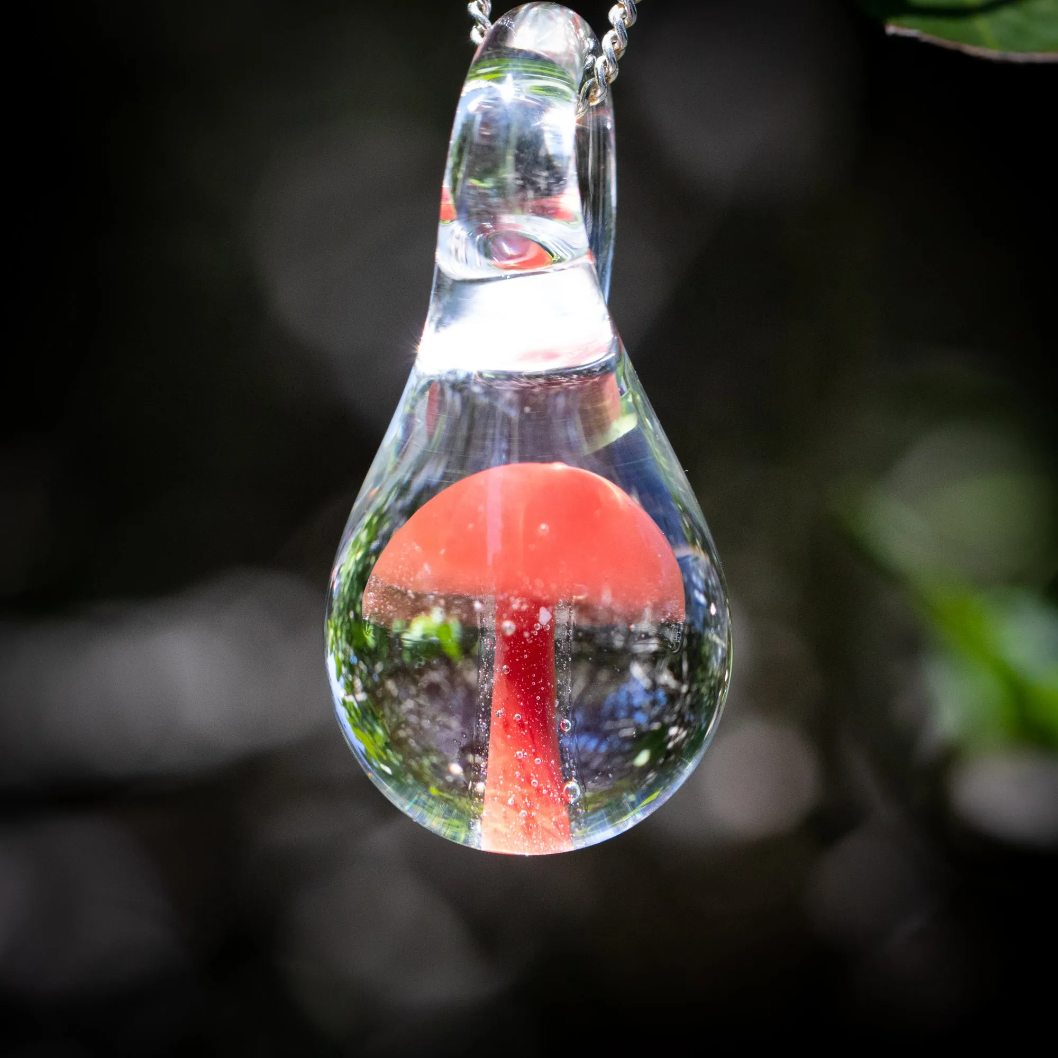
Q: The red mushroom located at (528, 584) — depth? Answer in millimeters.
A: Roughly 70 millimeters.
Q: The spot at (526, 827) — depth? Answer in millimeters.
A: Roughly 73 millimeters.
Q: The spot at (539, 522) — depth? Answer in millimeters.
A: Roughly 70 millimeters.
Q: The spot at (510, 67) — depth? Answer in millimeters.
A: Roughly 72 millimeters.
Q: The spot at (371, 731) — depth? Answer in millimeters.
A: Roughly 74 millimeters.
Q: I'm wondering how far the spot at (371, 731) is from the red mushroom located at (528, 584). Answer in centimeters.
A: Roughly 1.2 centimeters.
